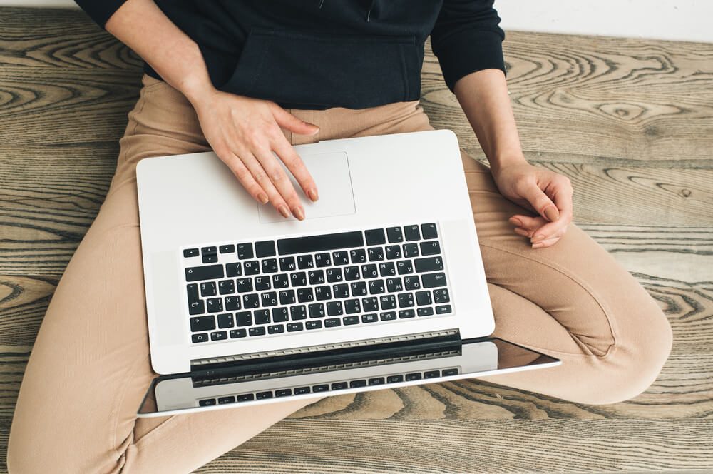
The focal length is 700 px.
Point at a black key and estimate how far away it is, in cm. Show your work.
Pixel: (320, 243)
Endpoints: (277, 247), (363, 238)
Size in pixels = √((363 − 277)² + (247 − 238)²) = 86 px
Real size ≈ 9.1 cm
Distance from the camera = focal length × real size / size in pixels = 700 × 9.1 / 86 = 74.1 cm
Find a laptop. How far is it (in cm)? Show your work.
Pixel: (316, 278)
Endpoints: (145, 290), (482, 267)
Size in pixels = √((482 − 145)² + (290 − 267)²) = 338 px
Real size ≈ 35.6 cm
Distance from the camera = focal length × real size / size in pixels = 700 × 35.6 / 338 = 73.7 cm
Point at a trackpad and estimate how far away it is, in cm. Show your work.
Pixel: (326, 186)
Endpoints: (262, 222), (349, 172)
Size in pixels = √((349 − 262)² + (222 − 172)²) = 100 px
Real size ≈ 11.0 cm
Distance from the camera = focal length × real size / size in pixels = 700 × 11.0 / 100 = 77.0 cm
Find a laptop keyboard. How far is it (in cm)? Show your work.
Pixel: (315, 283)
Endpoints: (187, 295), (443, 268)
Size in pixels = √((443 − 187)² + (295 − 268)²) = 257 px
Real size ≈ 27.2 cm
Distance from the camera = focal length × real size / size in pixels = 700 × 27.2 / 257 = 74.1 cm
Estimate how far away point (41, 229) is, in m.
0.963
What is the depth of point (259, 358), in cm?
73.7
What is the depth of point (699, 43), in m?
1.135
